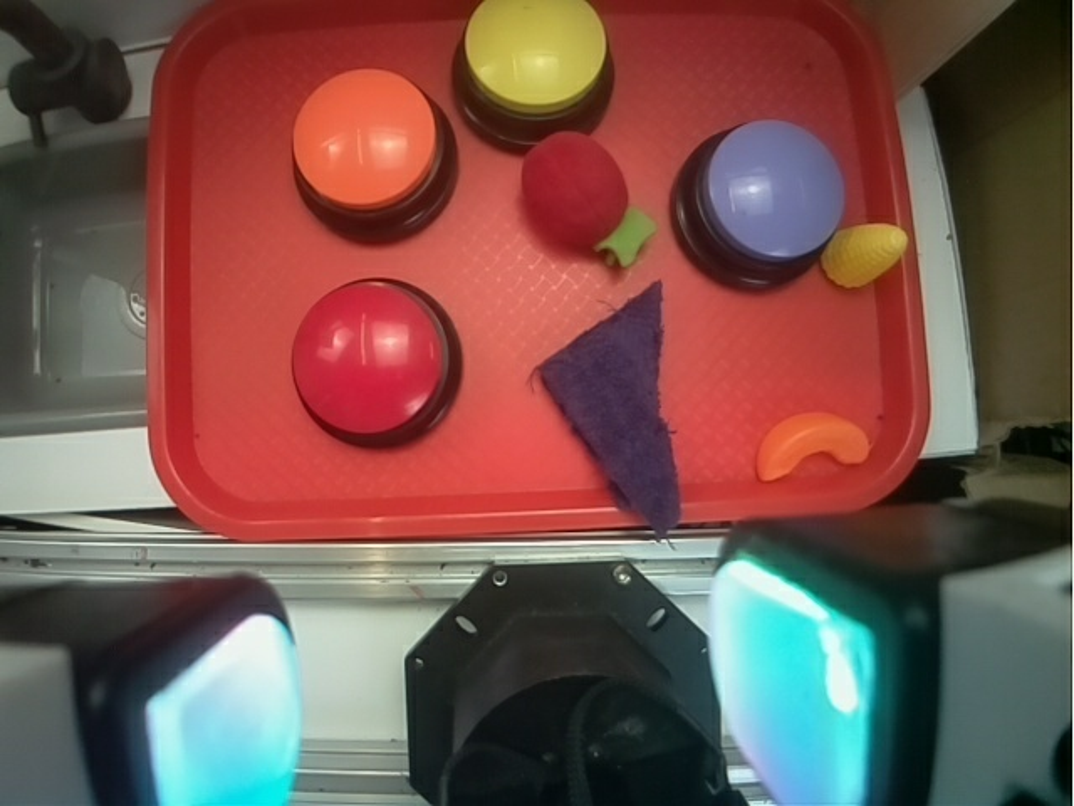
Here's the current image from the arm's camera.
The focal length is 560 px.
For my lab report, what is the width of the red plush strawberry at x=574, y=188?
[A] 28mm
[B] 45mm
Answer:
B
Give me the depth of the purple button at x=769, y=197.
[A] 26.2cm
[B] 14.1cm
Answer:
A
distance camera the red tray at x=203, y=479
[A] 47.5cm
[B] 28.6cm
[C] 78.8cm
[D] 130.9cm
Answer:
B
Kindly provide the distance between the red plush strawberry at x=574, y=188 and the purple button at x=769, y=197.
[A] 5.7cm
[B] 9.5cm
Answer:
B
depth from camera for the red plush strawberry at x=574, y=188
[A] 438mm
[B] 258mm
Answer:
B
